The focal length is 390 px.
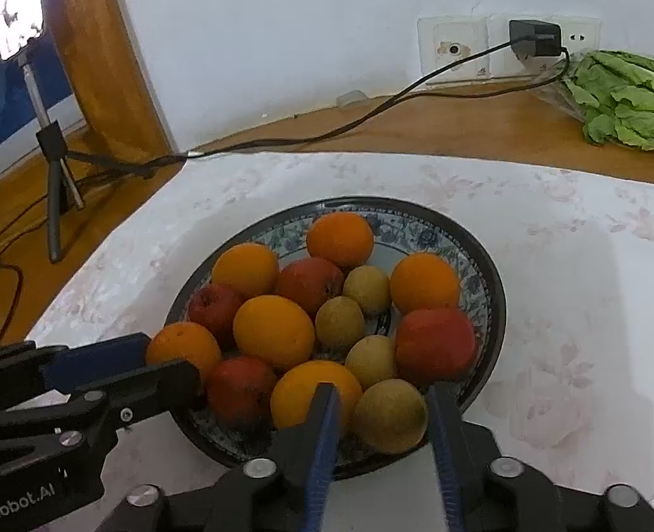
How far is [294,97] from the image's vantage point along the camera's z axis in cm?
45.6

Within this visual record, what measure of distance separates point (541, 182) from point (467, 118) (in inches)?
5.61

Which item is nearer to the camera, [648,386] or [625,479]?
[625,479]

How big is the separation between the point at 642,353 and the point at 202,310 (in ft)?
0.701

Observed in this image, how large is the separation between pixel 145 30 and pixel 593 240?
49.8 centimetres

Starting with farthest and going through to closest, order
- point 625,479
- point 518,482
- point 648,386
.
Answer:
point 648,386 → point 625,479 → point 518,482

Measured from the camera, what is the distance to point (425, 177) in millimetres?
293

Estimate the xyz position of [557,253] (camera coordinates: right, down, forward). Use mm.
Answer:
(132, -9, 198)

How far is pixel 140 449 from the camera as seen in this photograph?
0.170 meters

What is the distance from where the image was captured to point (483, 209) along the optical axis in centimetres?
24.4

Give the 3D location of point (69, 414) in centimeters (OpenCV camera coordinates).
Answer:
(-8.0, 4.2, 9.3)

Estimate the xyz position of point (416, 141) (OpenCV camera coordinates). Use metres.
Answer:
(0.080, -0.117, 0.345)

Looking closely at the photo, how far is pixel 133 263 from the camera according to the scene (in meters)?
0.295

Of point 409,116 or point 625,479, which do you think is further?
point 409,116

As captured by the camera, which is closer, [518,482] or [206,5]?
[518,482]

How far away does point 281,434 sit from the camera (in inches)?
3.70

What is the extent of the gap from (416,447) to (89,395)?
117 millimetres

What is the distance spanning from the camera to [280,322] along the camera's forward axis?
6.57 inches

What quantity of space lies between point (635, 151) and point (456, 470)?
35.9cm

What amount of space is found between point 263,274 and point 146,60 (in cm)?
37.4

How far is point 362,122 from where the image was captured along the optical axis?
40.2cm

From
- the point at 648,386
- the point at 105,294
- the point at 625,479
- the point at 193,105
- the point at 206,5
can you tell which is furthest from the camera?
the point at 193,105

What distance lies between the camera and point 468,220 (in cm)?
23.9
